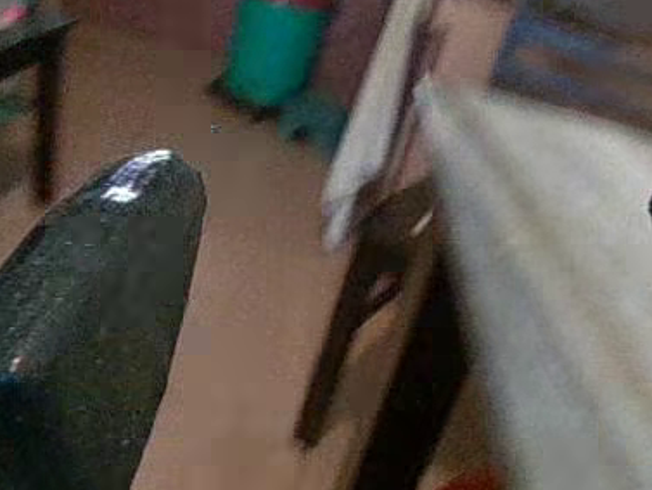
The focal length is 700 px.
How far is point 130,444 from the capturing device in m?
0.08

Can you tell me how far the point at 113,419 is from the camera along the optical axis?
74mm

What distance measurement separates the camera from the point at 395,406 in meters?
0.58

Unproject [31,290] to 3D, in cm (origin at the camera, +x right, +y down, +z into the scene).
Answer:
(-2.7, 0.4, 6.7)

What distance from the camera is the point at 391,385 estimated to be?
1.875 feet

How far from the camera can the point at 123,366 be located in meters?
0.07

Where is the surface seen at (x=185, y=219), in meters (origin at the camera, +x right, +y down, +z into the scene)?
(-0.018, -0.003, 0.092)

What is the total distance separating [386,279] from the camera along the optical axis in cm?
95.8

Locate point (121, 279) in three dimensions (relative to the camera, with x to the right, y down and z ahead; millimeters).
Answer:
(-20, 3, 73)

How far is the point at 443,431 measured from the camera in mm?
587

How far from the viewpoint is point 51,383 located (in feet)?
0.21

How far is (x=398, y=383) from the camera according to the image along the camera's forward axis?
56.8 cm
